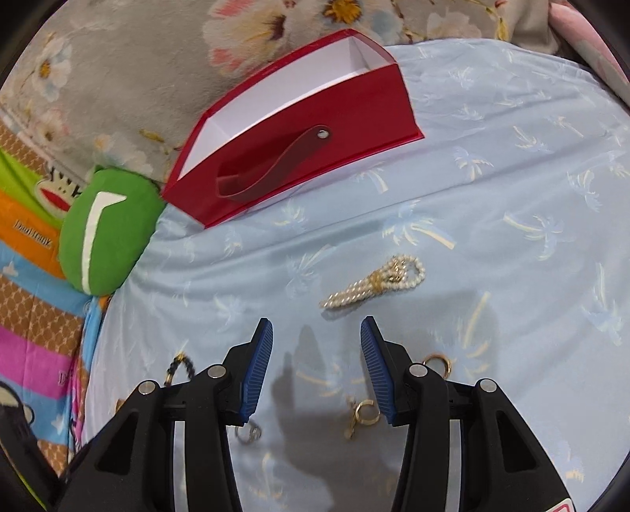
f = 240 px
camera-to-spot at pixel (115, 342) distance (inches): 13.1
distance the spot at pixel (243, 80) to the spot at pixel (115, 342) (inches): 22.2
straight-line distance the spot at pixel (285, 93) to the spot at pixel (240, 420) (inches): 19.0
